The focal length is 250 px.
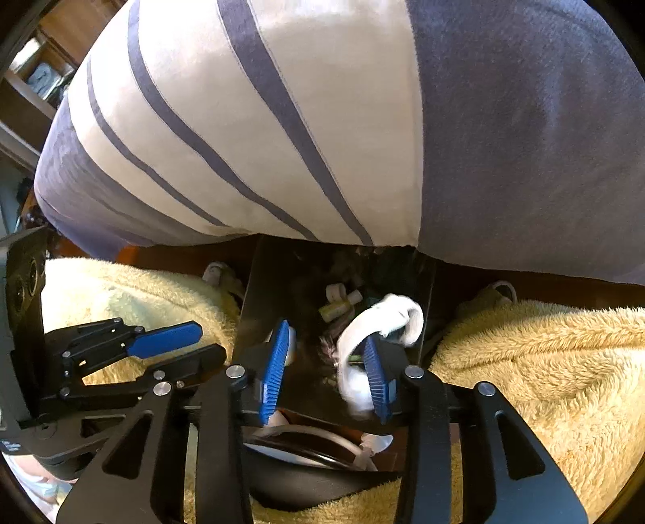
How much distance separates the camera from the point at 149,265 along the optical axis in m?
0.564

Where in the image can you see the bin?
(273, 282)

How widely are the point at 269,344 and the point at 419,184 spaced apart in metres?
0.095

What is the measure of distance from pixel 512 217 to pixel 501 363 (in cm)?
14.5

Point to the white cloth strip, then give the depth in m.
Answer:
[385,322], 0.113 m

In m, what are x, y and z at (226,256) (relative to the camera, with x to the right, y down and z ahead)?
(-0.215, -0.021, 0.530)

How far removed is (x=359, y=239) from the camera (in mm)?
204

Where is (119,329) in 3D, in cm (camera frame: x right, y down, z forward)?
(-14.4, 4.5, 12.9)

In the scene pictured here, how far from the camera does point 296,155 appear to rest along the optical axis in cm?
9.8

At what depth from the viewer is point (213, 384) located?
0.068m

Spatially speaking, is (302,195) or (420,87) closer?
(420,87)

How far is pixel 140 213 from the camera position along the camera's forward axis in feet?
0.587

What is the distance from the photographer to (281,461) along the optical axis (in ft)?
0.738

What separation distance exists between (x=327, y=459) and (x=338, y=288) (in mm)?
275

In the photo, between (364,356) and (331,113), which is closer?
(331,113)

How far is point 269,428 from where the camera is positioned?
1.200 ft

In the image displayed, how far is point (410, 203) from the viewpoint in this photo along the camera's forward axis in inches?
4.75

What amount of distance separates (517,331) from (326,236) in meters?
0.194

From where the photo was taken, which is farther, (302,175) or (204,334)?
(204,334)
